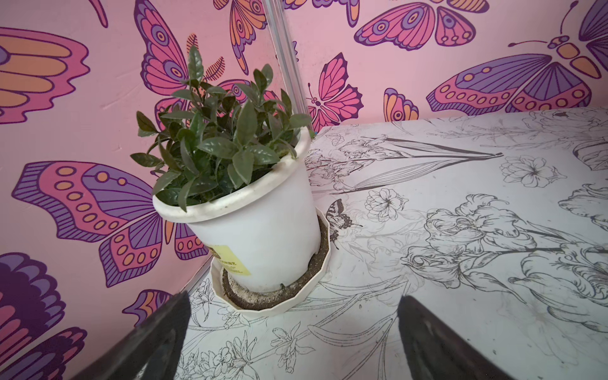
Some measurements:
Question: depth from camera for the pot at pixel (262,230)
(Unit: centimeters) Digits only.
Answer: 18.9

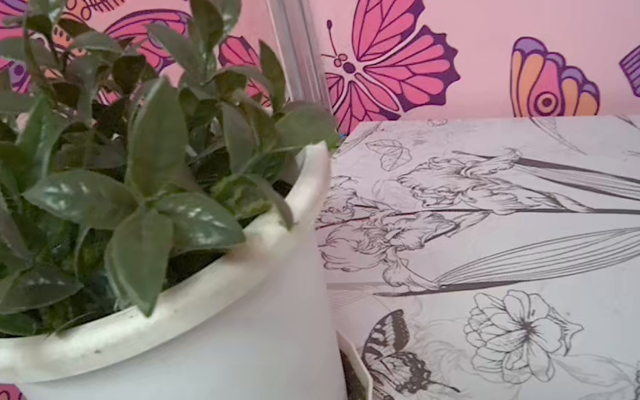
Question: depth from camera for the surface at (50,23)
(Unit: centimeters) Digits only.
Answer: 14.5

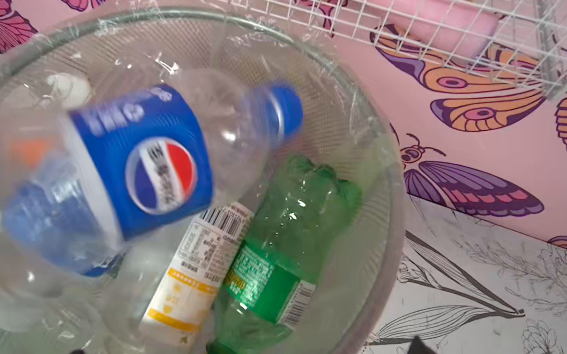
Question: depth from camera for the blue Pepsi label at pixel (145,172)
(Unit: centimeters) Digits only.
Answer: 16.4

